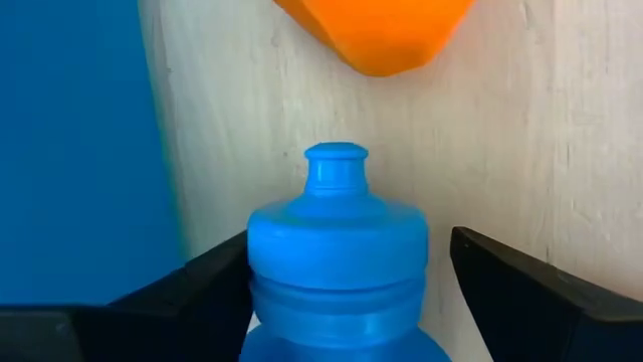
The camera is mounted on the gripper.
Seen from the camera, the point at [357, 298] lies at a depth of 7.4 cm.
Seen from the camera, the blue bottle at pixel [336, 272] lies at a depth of 7.2 cm.
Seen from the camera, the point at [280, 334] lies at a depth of 7.8 cm.
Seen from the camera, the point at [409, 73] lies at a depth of 10.8 cm.
